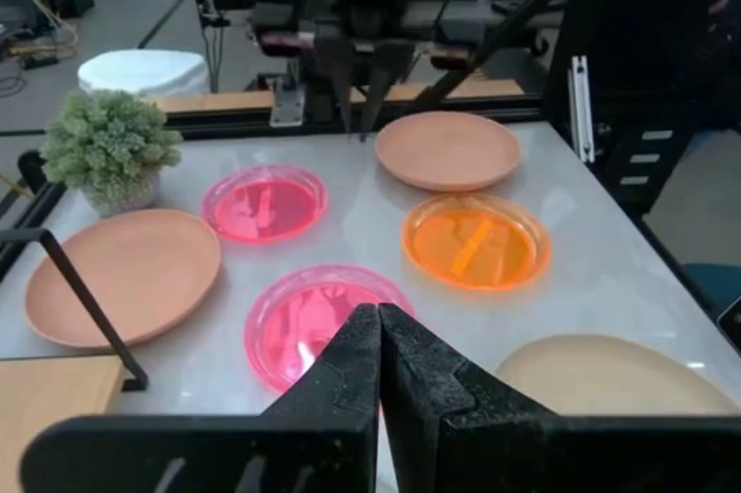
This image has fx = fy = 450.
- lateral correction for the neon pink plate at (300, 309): left
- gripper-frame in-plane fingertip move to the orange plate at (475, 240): right: 15 cm, down: 11 cm
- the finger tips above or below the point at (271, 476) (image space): above
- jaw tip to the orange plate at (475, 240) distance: 43 cm
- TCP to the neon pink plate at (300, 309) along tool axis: 30 cm
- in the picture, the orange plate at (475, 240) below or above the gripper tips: above
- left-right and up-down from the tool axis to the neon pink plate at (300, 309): left: 5 cm, down: 15 cm
